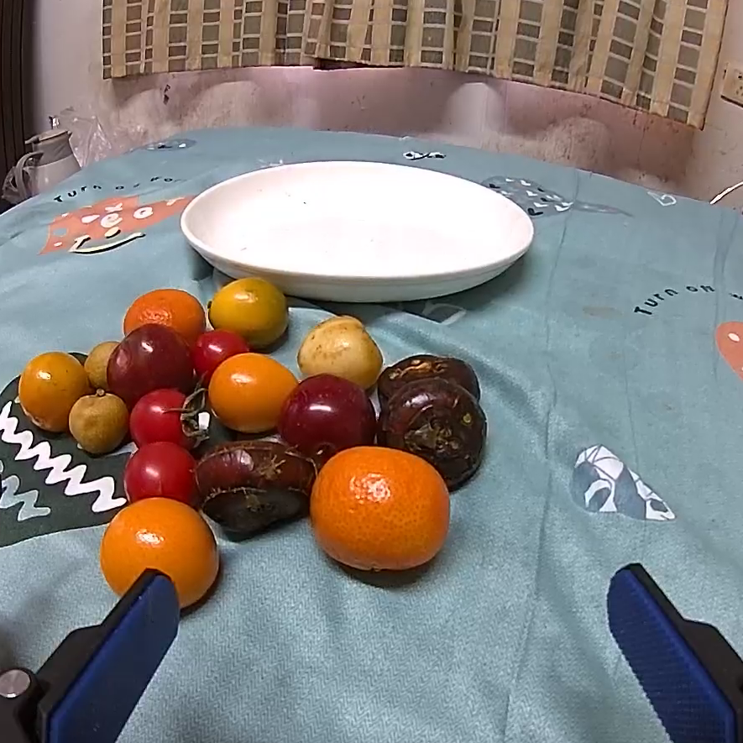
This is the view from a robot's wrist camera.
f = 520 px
required jaw opening for the big mandarin: 2 inches
larger camera distance the plate or the cherry tomatoes: the plate
